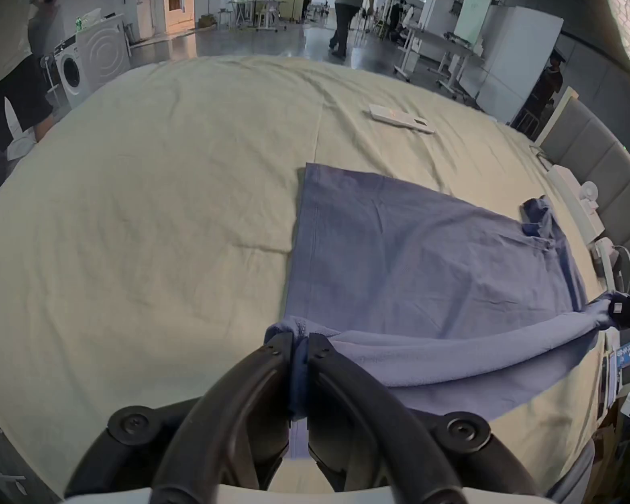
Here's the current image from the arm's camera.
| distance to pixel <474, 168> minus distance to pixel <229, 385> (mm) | 312 |
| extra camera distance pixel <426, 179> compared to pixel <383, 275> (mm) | 97 |
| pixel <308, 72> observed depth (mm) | 510 |
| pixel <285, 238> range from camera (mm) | 231 |
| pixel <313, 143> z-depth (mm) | 322 |
